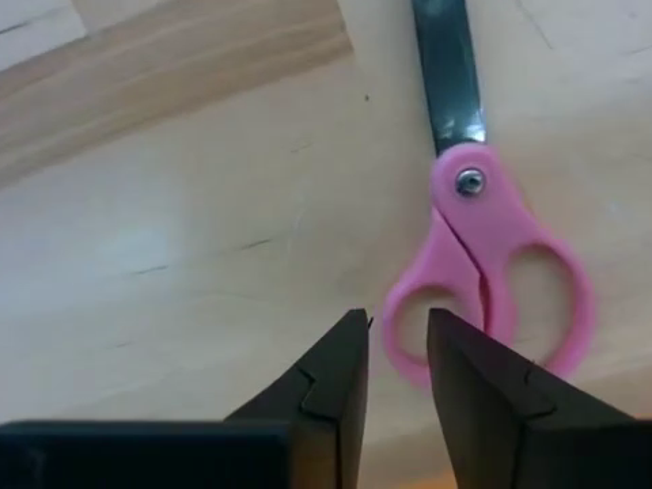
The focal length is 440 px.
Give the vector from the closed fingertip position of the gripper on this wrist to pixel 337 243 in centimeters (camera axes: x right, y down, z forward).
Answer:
(-1.5, -2.0, 0.6)

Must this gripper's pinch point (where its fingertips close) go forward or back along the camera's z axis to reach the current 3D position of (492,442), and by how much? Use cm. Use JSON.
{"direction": "back", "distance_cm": 4.2}

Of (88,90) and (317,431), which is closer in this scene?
(317,431)

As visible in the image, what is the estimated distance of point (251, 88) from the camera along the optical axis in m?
0.100

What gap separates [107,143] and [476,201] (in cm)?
8.9

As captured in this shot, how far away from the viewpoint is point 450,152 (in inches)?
3.95

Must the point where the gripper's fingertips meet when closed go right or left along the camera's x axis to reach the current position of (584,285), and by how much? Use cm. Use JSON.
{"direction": "right", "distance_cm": 5.2}

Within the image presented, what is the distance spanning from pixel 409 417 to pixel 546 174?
0.083 metres

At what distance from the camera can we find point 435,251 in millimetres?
110

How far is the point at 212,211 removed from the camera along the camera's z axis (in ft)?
0.369

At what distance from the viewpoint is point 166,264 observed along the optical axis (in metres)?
0.119

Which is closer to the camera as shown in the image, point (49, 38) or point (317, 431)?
point (317, 431)

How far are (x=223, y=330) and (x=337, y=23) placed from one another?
0.084 metres

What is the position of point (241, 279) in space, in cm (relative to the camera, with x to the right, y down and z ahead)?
(-2.2, 0.9, 11.9)

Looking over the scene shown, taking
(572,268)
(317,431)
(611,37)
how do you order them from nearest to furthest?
(317,431)
(611,37)
(572,268)

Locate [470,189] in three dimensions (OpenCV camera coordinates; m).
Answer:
(0.035, -0.013, 0.104)

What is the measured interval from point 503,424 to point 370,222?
6.0 centimetres

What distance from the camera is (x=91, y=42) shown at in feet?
0.324

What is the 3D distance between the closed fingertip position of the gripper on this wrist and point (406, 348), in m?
0.018

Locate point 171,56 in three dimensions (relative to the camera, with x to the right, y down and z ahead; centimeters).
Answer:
(-3.3, -4.1, 9.9)

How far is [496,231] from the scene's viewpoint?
0.107 metres

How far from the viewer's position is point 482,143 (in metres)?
0.100

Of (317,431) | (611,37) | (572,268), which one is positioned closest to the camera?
(317,431)

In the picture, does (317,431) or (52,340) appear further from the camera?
(52,340)

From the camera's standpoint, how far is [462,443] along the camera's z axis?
8.0 centimetres

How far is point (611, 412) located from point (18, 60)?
0.131 m
